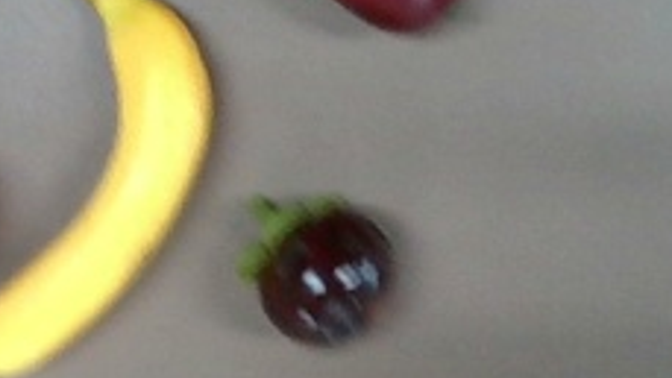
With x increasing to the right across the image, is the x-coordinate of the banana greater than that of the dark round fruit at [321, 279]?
no
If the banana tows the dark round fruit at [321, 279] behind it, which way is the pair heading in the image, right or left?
left
